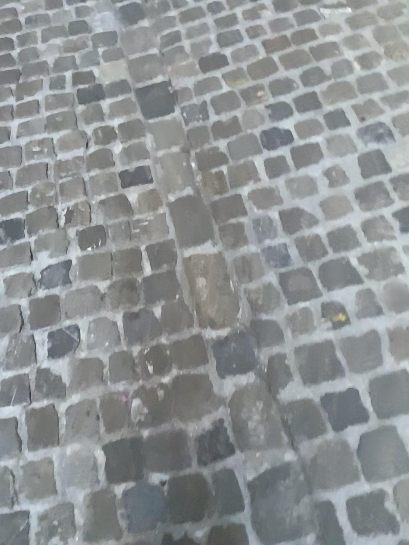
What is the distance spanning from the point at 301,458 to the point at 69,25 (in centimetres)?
185

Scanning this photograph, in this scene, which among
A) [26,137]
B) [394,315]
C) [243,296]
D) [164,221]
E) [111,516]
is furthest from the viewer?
[26,137]

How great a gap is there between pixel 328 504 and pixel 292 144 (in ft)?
3.30

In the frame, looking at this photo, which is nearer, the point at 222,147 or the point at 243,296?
the point at 243,296

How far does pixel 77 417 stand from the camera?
1.21 m

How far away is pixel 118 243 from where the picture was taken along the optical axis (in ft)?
4.79

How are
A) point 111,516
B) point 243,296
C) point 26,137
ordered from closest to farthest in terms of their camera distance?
point 111,516, point 243,296, point 26,137

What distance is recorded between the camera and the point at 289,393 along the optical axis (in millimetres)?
1185

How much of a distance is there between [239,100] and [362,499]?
4.06ft

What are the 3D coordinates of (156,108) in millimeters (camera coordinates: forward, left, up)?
(1748, 163, 563)

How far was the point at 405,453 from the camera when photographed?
1.08 metres

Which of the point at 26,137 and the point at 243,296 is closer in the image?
the point at 243,296

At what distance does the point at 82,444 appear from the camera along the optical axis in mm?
1173

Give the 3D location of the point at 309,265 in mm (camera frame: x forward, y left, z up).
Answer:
(1348, -275, 19)

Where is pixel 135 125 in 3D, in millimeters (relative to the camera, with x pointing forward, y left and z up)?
(1717, 233, 496)

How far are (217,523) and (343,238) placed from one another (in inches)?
30.2

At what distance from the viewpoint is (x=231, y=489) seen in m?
1.10

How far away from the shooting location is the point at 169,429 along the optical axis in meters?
1.17

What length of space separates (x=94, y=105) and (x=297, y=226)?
0.87 metres

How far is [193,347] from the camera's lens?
1282 mm

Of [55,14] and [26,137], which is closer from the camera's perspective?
[26,137]

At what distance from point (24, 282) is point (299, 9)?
1.41 m

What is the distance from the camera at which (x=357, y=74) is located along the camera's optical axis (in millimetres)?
1676
